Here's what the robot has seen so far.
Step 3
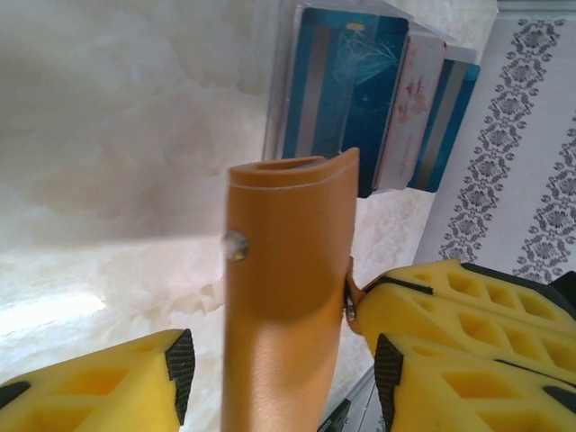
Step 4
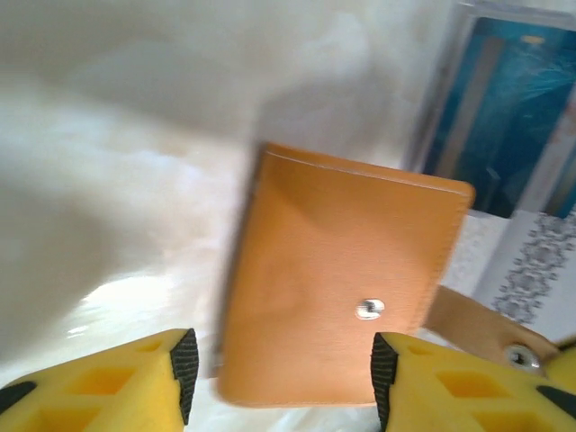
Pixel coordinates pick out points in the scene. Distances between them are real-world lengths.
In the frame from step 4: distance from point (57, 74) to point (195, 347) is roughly 0.070 m
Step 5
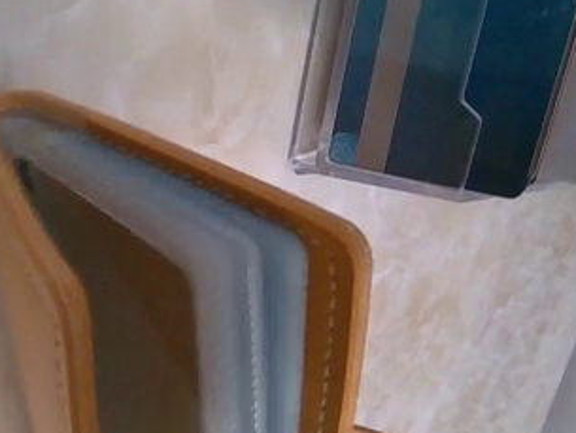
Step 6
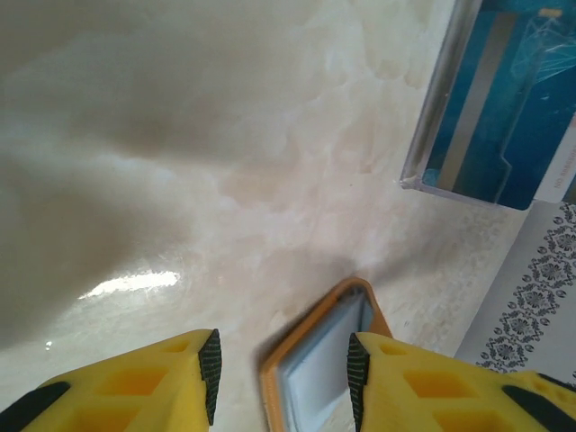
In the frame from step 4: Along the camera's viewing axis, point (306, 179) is 0.109 m out.
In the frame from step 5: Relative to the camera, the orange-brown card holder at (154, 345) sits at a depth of 0.101 m.
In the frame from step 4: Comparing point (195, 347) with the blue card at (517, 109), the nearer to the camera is point (195, 347).
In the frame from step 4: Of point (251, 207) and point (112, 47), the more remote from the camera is point (251, 207).
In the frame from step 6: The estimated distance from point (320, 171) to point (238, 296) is 0.059 m.
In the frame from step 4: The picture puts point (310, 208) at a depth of 0.112 m.
